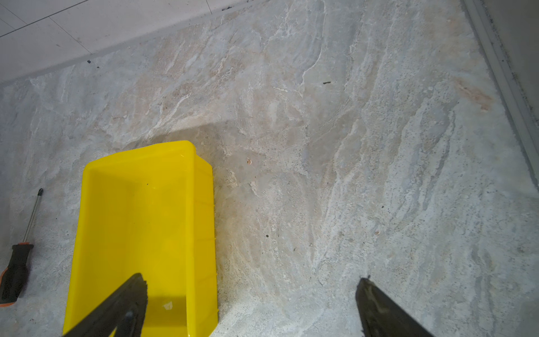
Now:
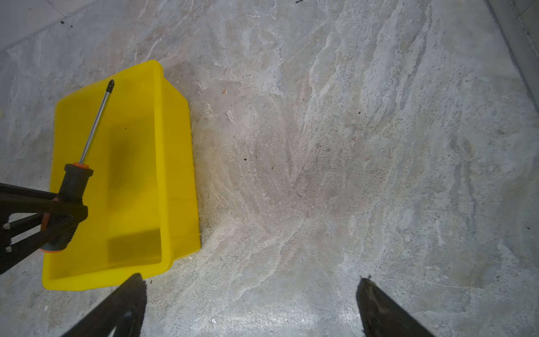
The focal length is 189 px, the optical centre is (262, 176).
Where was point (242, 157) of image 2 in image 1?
[264, 233]
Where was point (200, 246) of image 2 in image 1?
[218, 321]
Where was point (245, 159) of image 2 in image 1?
[267, 236]
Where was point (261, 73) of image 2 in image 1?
[286, 149]
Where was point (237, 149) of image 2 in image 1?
[259, 224]
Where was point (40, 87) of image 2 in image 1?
[62, 124]
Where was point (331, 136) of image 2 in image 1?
[354, 226]
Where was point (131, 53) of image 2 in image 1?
[157, 105]
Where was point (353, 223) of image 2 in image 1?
hidden
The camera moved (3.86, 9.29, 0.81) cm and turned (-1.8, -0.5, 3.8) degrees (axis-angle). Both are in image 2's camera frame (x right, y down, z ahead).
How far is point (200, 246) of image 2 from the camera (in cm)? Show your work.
In image 1: (218, 321)
Lens distortion: small, but non-square pixels can throw off triangulation
Estimated depth ≈ 25.9 cm
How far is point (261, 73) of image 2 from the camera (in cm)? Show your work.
In image 1: (286, 149)
Lens distortion: small, but non-square pixels can throw off triangulation
Estimated depth ≈ 28.2 cm
